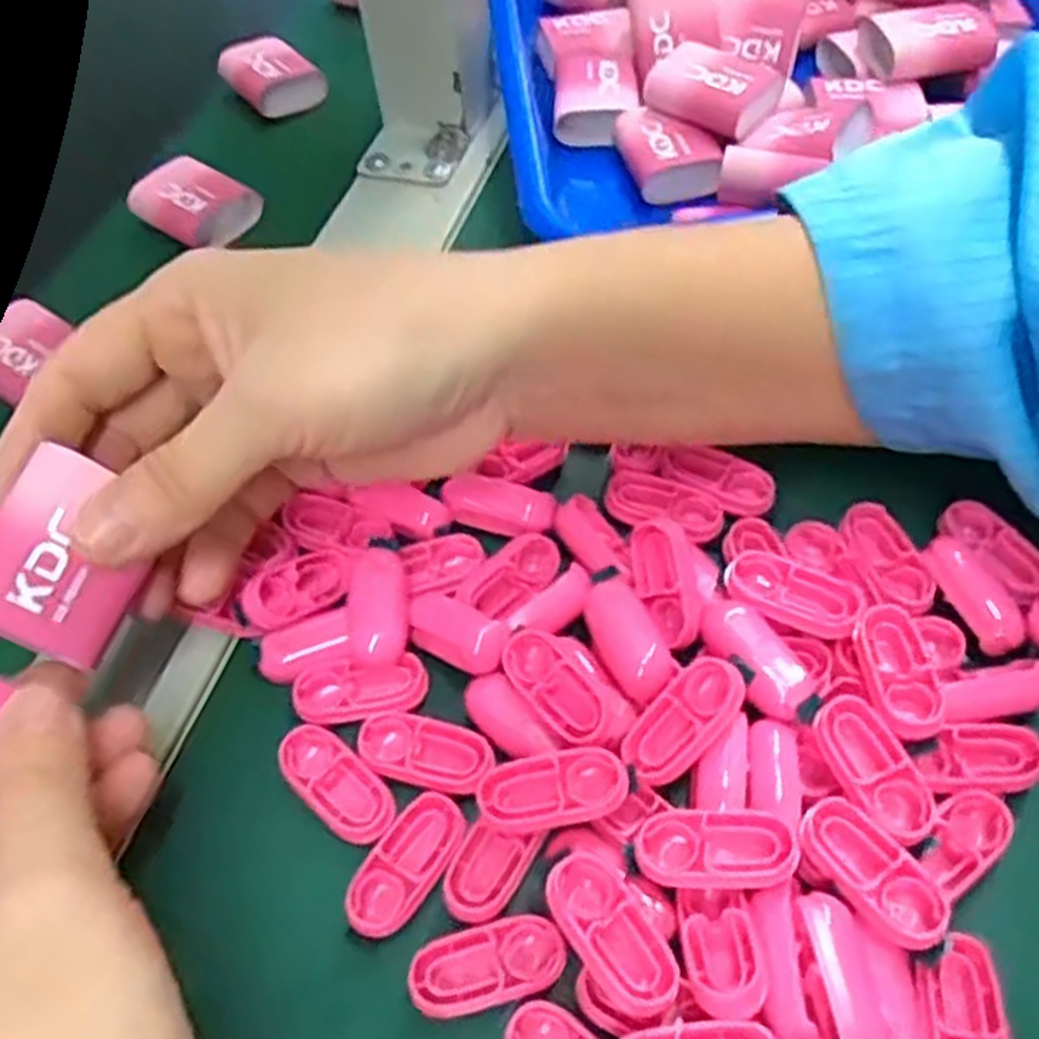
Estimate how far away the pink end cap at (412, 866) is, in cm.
21.8
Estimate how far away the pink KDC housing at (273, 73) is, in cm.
42.8
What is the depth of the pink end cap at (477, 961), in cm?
20.4
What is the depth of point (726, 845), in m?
0.204
